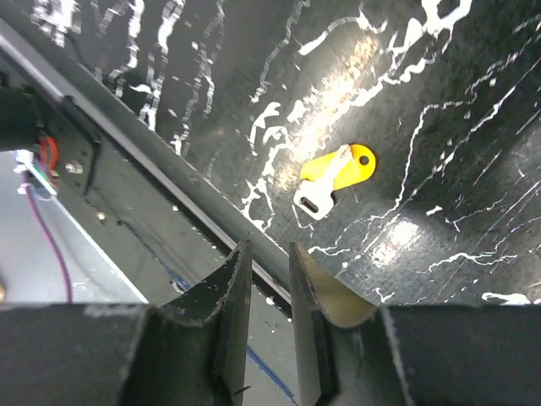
depth of the spot at column 108, row 226 - 0.342 meters
the spot at column 94, row 212 distance from lens - 0.349 meters
depth excess of the spot at column 191, row 136 over the spot at column 320, row 96 - 0.061 meters
distance camera to the spot at column 287, row 391 - 0.273 meters
farther target (the spot at column 58, row 84, the spot at column 305, row 63) - the spot at column 58, row 84
the spot at column 58, row 84 / the spot at column 94, row 212 distance - 0.136 meters
